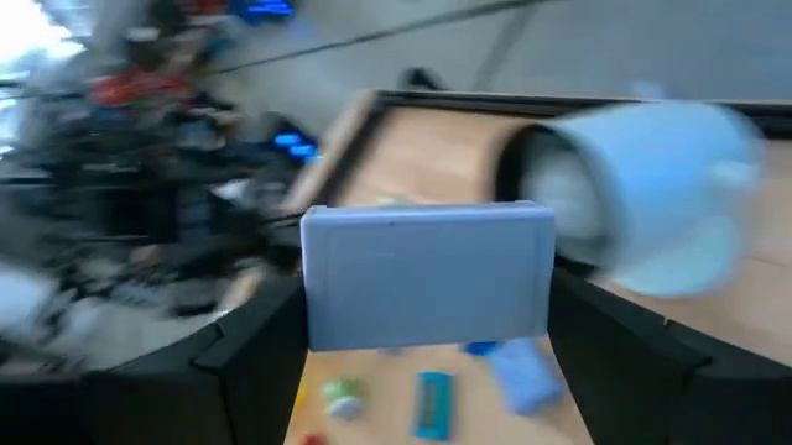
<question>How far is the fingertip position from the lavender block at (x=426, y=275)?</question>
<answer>1.3 centimeters</answer>
